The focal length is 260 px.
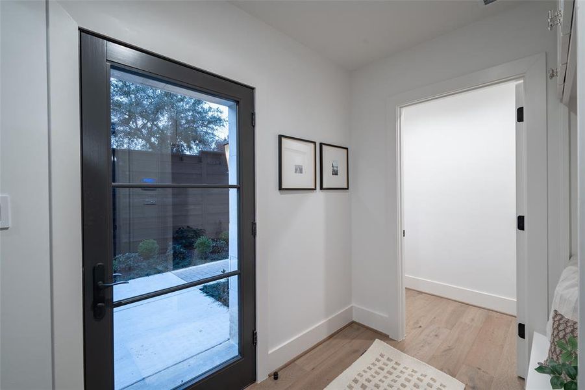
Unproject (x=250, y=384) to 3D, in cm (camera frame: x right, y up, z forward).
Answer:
(-29, -134, 183)

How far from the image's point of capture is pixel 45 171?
42.5 inches

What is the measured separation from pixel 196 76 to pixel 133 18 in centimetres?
38

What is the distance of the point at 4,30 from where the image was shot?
1.00 meters

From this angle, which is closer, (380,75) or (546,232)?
(546,232)

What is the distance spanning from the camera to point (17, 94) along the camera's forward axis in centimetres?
102

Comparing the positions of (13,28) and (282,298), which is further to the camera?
(282,298)

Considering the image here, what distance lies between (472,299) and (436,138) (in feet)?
6.62

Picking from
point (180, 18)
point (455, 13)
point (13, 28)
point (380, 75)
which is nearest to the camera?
point (13, 28)

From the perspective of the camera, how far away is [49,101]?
3.55 ft

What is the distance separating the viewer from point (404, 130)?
3748 mm

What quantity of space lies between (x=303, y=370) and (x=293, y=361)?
0.42 ft

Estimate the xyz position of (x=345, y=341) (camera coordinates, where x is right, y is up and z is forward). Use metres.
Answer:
(0.48, -1.34, 2.38)

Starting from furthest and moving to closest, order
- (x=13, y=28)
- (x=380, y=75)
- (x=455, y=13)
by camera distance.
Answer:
(x=380, y=75) > (x=455, y=13) > (x=13, y=28)

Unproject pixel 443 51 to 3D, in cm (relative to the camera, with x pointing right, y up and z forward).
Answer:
(124, 118, 213)

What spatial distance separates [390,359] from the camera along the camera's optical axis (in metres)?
2.09

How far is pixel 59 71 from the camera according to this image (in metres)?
1.10

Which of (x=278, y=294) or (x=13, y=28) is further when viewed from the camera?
(x=278, y=294)

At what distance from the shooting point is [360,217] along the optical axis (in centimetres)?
270

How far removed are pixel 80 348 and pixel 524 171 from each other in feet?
9.08

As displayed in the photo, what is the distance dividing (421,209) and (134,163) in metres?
3.40

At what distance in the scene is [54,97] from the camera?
109cm

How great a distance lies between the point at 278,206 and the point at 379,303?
145 centimetres
